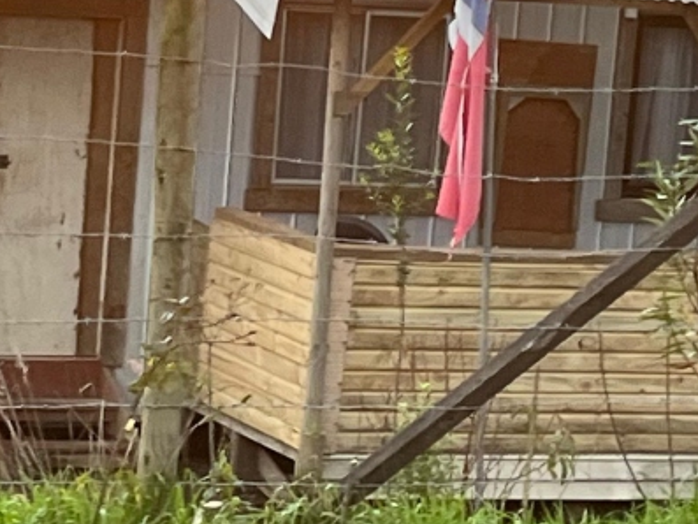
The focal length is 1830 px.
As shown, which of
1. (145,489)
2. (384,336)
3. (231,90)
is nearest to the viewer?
(145,489)

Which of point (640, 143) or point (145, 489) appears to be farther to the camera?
point (640, 143)

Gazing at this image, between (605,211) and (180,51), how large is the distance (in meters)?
6.15

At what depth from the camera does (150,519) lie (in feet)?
15.9

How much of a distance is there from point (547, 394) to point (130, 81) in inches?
126

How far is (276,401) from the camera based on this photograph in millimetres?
8321

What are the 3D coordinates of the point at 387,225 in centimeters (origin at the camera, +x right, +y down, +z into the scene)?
(21, -20, 1020)

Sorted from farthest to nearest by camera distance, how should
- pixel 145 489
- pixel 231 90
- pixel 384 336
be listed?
pixel 231 90, pixel 384 336, pixel 145 489

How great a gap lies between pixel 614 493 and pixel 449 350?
966 mm

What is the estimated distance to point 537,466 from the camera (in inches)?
318

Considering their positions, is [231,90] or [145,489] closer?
[145,489]

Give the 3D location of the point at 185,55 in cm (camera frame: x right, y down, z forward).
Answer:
(-44, -55, 489)

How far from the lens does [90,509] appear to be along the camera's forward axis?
4.89m

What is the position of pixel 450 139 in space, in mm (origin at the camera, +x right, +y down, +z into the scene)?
(342, -412, 6201)

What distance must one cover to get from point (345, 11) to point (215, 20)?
2.19 metres

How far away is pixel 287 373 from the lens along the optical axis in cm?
824

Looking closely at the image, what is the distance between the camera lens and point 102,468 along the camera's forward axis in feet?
16.3

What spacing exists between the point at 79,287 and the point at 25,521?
5246 mm

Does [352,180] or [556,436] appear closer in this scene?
[556,436]

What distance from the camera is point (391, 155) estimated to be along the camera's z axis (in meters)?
7.56

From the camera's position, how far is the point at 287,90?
10057 millimetres

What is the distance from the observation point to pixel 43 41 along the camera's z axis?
9.90 metres

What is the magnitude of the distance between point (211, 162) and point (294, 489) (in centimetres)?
494
